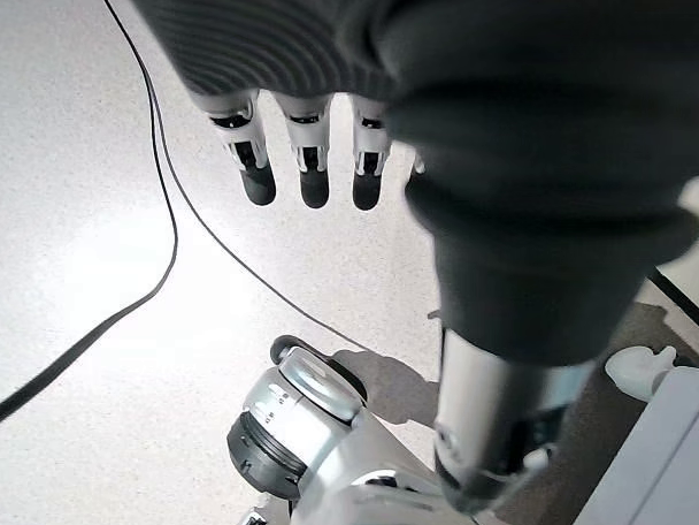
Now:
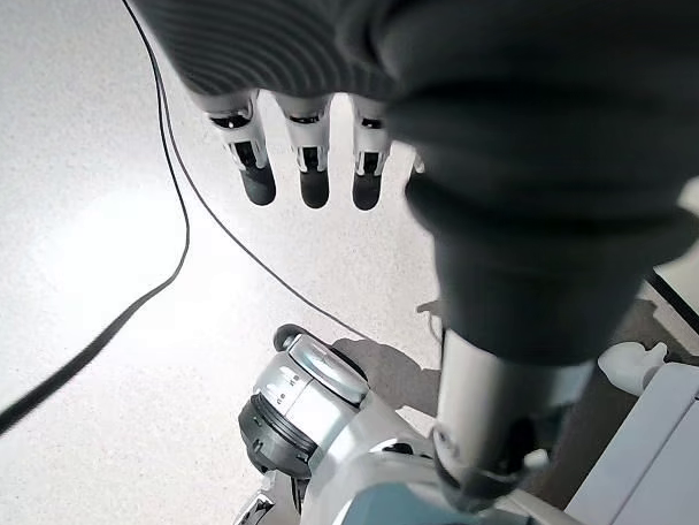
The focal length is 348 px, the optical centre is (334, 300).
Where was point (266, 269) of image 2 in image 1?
[262, 281]
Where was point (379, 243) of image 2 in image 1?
[376, 252]
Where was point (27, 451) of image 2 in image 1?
[24, 470]
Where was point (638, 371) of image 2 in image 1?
[647, 376]
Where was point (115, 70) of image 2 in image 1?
[111, 91]
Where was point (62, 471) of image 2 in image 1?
[60, 489]
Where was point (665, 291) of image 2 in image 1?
[672, 293]
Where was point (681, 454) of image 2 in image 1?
[693, 462]
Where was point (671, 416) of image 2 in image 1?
[682, 422]
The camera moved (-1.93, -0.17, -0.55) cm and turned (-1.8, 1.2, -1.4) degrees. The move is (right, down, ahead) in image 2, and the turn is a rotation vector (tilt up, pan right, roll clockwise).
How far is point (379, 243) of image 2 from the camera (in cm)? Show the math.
Same point in image 1: (376, 252)
Lens distortion: small
With the camera's turn undone = (376, 252) rotated by (1.8, -1.2, 1.4) degrees = (370, 242)
Shift in x = 370 - 379 = -9 px, too small to triangulate
Depth by eye ≈ 66.5 cm
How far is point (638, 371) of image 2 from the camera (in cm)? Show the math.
Same point in image 1: (647, 376)
Lens distortion: small
With the camera's turn undone = (647, 376) rotated by (1.8, -1.2, 1.4) degrees = (630, 371)
Shift in x = 630 - 638 = -8 px, too small to triangulate
Depth by eye ≈ 63.1 cm
